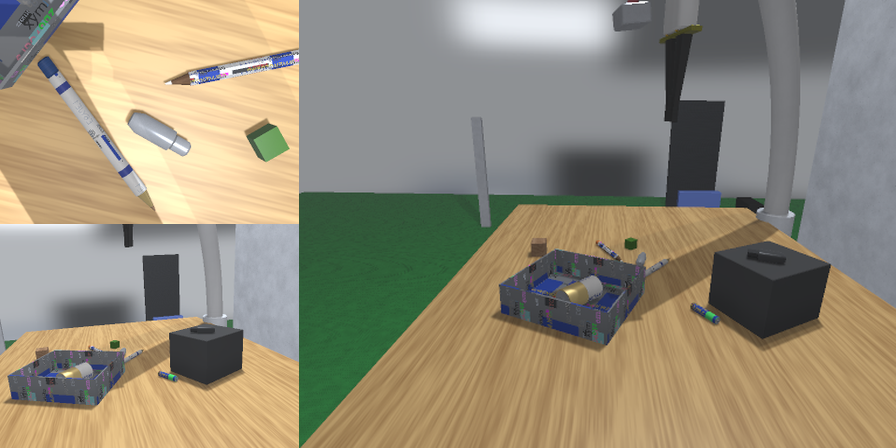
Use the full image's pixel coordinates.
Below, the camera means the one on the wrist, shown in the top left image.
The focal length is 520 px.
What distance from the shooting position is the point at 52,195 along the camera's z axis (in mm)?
373

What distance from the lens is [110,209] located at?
1.241ft

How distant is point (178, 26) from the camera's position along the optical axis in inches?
14.62

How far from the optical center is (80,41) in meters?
0.365

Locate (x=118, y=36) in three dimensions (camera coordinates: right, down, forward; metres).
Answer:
(-0.022, -0.053, 0.368)

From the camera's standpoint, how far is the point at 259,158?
38.1 cm

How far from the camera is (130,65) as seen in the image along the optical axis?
1.215 feet

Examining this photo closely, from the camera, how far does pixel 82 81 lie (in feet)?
1.207

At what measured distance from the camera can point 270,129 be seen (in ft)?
1.208

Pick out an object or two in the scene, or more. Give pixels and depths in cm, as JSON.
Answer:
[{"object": "block", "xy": [268, 142], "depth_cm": 36.6}, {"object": "pen", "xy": [95, 130], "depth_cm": 36.2}, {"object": "pencil", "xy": [248, 67], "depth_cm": 36.9}]
